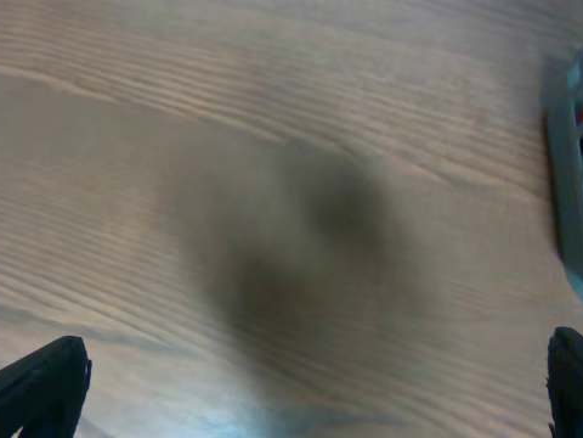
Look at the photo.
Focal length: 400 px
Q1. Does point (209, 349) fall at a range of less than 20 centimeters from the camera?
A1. no

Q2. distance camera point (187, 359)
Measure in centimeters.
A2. The estimated depth of point (187, 359) from the camera is 26.0 centimeters.

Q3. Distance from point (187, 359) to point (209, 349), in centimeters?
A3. Going straight from point (209, 349) to point (187, 359) covers 1.6 centimeters.

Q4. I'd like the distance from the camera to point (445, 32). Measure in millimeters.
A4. The estimated depth of point (445, 32) from the camera is 395 millimeters.

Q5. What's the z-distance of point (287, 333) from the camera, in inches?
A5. The camera sees point (287, 333) at a depth of 10.7 inches.

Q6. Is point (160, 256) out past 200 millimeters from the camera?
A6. yes

